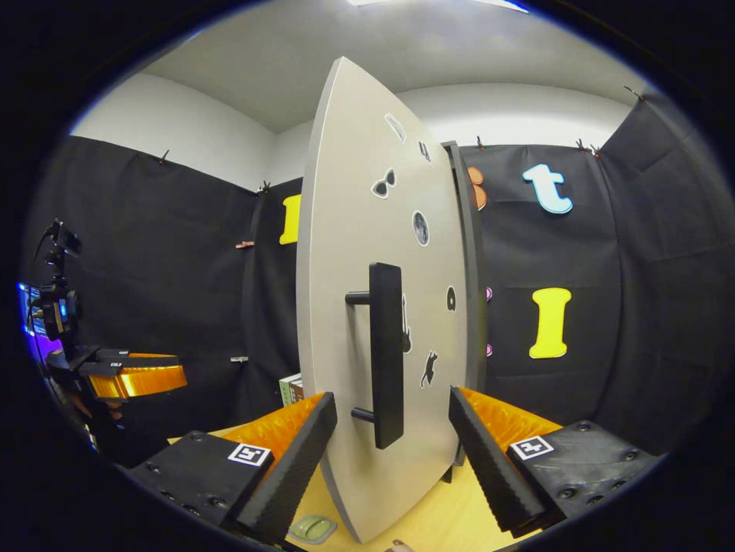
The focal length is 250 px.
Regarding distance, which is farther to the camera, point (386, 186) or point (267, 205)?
point (267, 205)

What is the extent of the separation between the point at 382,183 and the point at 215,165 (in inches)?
62.42

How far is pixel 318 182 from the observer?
0.15 m

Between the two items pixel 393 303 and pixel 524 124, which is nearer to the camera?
pixel 393 303

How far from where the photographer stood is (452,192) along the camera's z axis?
415mm

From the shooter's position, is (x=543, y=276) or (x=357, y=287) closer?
(x=357, y=287)

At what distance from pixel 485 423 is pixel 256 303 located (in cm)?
122.7

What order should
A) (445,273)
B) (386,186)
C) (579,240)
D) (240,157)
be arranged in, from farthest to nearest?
(240,157) → (579,240) → (445,273) → (386,186)

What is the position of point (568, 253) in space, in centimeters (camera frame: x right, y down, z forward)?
(73.0, -10.0, 67.1)

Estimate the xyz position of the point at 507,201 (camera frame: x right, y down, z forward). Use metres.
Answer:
(0.533, -0.332, 0.795)

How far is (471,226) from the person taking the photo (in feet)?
1.34

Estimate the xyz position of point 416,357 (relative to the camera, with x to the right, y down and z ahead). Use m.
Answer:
(0.047, 0.092, 0.227)

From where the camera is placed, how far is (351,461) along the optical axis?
0.440ft

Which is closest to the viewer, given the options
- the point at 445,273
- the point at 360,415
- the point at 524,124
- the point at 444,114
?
the point at 360,415

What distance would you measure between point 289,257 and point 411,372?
0.99 m

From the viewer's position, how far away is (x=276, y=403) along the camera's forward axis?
3.384 feet

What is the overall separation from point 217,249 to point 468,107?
64.10 inches

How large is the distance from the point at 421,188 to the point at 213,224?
1233mm

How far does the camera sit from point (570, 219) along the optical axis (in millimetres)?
676

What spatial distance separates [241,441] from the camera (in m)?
0.07

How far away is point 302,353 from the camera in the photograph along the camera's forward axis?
13.6 cm

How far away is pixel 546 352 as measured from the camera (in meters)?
0.67

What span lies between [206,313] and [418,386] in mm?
1139
